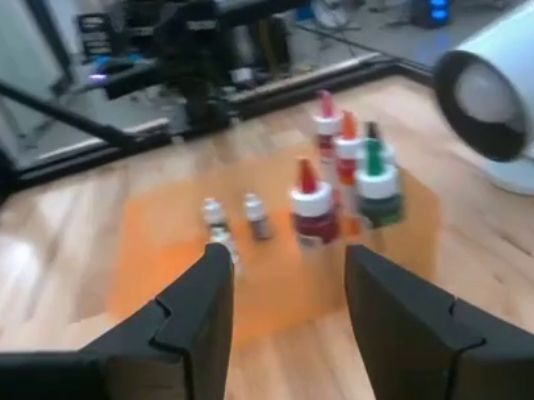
Query: Is the gripper to the left of the white cap at (313, 204) in the image?
Result: Yes
Query: How far ahead along the tool axis is the white cap at (313, 204) from the TCP? Reply in plain English.
Result: 6.9 inches forward.
